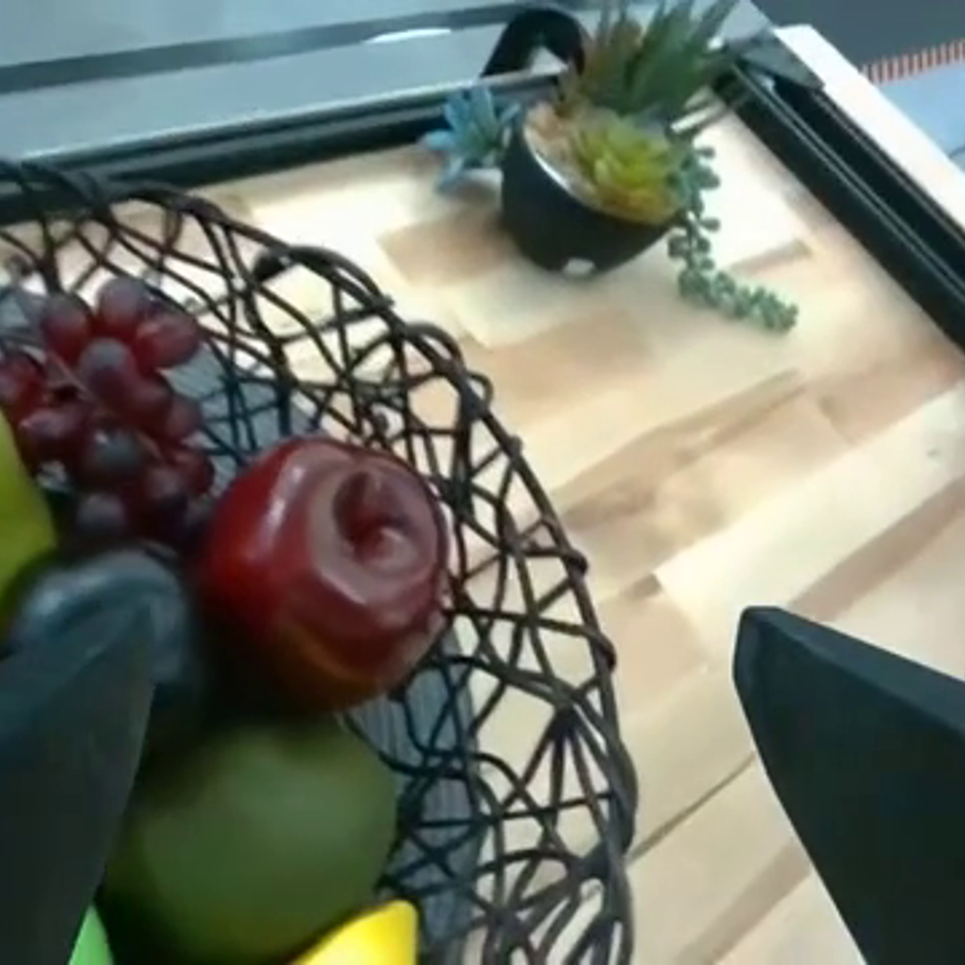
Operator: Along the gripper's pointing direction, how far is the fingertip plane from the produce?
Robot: 10.7 cm
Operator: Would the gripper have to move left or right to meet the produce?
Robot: left
